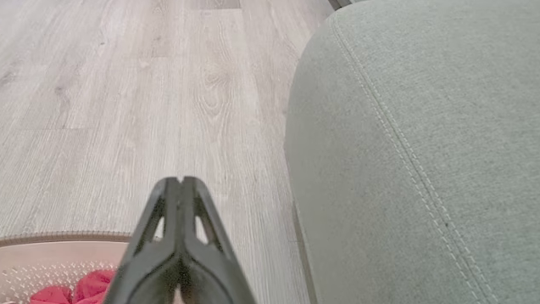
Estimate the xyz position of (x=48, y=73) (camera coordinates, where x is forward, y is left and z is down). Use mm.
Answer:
(1009, 582, -206)

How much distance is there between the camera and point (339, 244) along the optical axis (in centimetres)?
44.6

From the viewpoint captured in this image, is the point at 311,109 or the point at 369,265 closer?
the point at 369,265

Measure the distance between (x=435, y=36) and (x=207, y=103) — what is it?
0.583 meters

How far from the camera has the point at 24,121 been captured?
0.860 meters

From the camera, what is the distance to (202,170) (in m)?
0.799

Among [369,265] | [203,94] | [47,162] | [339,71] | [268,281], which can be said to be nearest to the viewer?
[369,265]

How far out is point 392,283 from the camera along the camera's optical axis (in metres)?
0.357

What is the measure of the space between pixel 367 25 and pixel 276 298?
387 millimetres

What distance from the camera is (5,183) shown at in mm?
724

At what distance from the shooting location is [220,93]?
3.255 feet

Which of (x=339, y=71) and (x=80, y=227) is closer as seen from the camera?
(x=339, y=71)

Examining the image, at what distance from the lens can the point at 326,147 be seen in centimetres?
49.2

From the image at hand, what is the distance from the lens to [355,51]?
486 millimetres

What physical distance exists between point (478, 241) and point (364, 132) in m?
0.141

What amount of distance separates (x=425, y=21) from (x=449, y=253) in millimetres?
284

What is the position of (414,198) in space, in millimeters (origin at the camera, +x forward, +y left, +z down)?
(350, -105, 34)

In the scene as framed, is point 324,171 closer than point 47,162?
Yes

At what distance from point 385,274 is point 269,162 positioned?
47.7cm

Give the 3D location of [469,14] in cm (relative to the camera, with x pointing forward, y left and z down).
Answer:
(50.7, -21.5, -15.3)

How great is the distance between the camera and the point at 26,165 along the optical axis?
30.15 inches

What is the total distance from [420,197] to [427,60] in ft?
0.524

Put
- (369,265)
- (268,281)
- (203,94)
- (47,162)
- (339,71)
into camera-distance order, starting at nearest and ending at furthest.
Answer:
(369,265), (339,71), (268,281), (47,162), (203,94)
